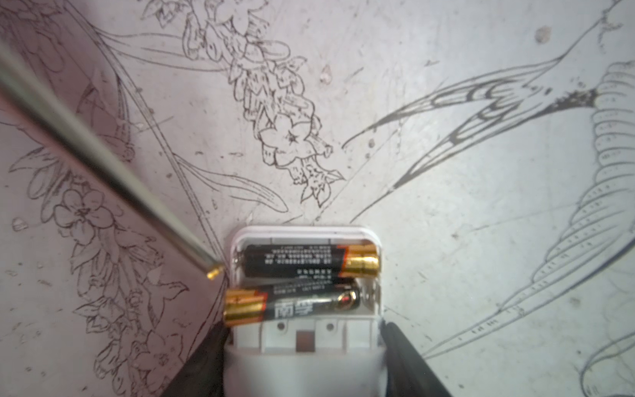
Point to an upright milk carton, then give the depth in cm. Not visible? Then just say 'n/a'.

n/a

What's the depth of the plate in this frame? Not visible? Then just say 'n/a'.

n/a

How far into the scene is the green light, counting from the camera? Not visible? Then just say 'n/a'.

n/a

